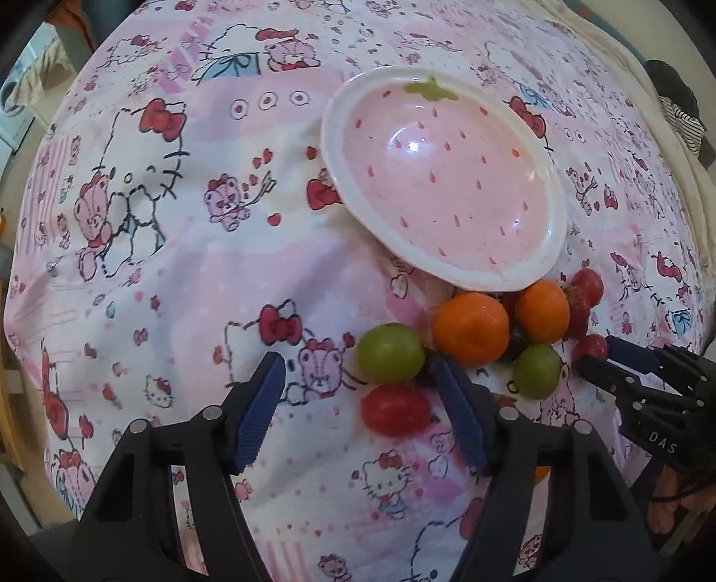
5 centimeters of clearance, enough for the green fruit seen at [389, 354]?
yes
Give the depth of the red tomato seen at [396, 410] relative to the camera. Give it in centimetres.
12.2
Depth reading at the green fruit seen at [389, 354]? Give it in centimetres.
12.5
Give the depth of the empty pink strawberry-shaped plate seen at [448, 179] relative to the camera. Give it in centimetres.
18.6
